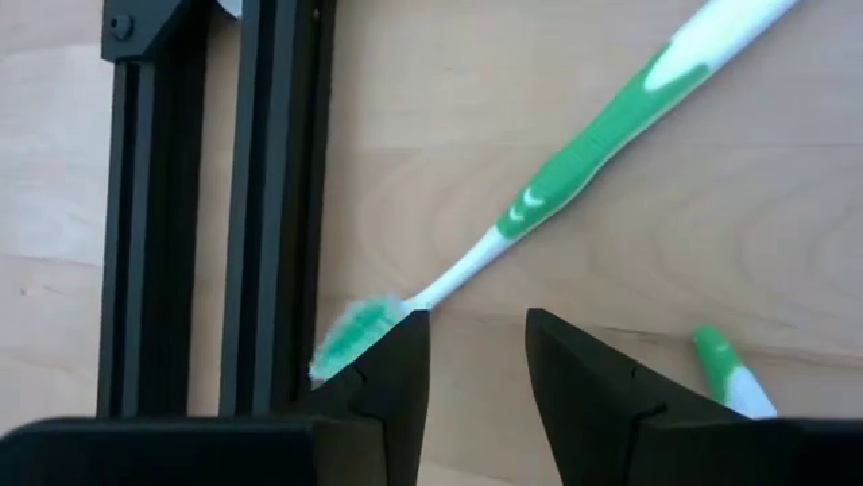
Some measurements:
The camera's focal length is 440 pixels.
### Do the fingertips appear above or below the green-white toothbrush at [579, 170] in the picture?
below

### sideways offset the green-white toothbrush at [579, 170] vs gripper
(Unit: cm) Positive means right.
+2.9

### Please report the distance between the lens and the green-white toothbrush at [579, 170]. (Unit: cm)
11.7

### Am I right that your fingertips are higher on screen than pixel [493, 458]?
yes

